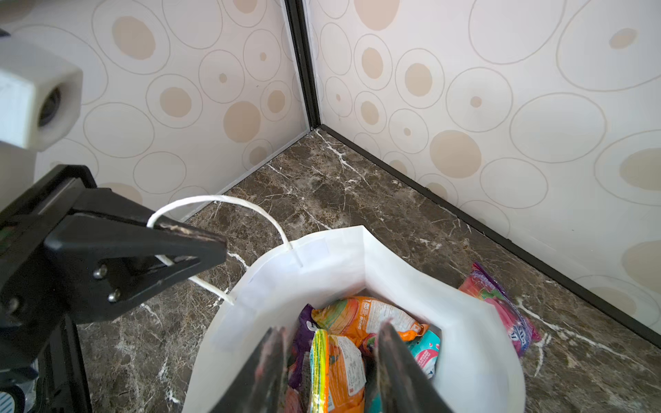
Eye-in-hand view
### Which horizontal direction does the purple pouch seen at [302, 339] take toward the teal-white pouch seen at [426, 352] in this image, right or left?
Right

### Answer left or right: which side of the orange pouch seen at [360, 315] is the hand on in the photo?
Left

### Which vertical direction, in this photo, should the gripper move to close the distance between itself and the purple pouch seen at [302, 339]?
Down

